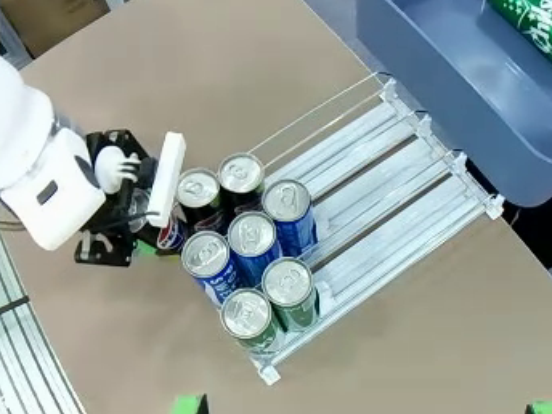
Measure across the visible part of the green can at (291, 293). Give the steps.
True size ≈ 4.5 cm
Edges: (273, 304), (312, 282)
Size in the image = √((312 - 273)² + (304 - 282)²) = 45 px
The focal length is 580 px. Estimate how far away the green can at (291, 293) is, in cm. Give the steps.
Depth = focal length · true size / size in the image = 580 · 4.5 / 45 = 58.0 cm
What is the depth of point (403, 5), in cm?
60.0
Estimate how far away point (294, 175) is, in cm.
77.3
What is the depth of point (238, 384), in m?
0.683
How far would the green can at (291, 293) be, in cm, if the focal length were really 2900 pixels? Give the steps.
Depth = focal length · true size / size in the image = 2900 · 4.5 / 45 = 290.0 cm
